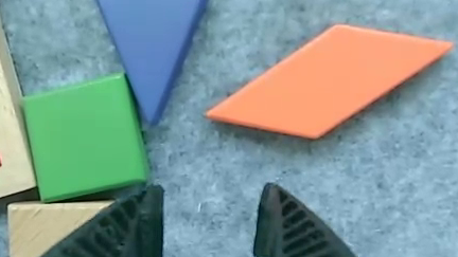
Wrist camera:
Moving from the orange parallelogram to the green square, does the horizontal pixel coordinate increase? No
Suppose the orange parallelogram is moved to where the green square now sits. Which way does it go in the image, left or right? Left
Reading the picture downward from its upper edge, which comes last, the orange parallelogram or the green square? The green square
